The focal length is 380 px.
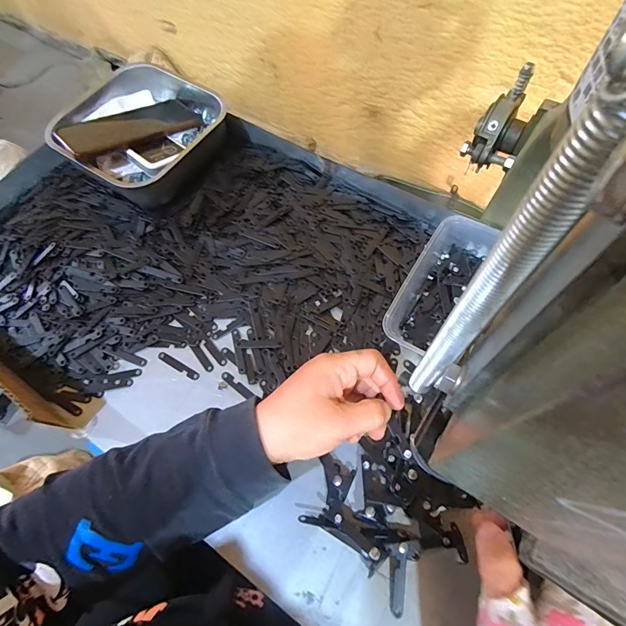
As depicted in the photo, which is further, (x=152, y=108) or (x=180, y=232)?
(x=152, y=108)

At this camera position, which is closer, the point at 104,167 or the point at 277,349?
the point at 277,349

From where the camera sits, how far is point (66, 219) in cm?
47.1

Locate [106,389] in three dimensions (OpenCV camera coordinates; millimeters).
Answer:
(-211, 78, 394)

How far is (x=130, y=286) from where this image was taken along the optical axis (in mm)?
436

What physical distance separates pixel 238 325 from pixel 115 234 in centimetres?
19.6

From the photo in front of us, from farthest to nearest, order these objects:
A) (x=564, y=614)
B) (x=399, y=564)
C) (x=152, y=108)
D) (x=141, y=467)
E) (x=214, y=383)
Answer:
1. (x=152, y=108)
2. (x=214, y=383)
3. (x=399, y=564)
4. (x=141, y=467)
5. (x=564, y=614)

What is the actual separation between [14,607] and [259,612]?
9.21 inches

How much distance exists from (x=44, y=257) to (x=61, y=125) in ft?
0.53

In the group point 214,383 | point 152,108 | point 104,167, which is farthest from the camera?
point 152,108

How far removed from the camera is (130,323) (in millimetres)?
421

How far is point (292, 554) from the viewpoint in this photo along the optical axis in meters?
0.32

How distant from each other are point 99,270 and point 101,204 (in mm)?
100

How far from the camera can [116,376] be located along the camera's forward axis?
0.40 m

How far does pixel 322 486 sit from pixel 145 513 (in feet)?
0.48

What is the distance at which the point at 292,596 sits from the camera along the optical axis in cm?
30.6

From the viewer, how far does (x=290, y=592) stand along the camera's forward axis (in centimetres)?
30.7

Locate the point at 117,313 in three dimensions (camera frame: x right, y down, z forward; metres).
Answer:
(-0.216, 0.000, 0.426)

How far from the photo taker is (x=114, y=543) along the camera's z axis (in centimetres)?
26.4

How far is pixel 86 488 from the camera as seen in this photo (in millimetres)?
269

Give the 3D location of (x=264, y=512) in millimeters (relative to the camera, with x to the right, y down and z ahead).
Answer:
(-42, 172, 333)

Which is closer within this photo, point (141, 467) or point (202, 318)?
point (141, 467)

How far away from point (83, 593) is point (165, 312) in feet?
0.82
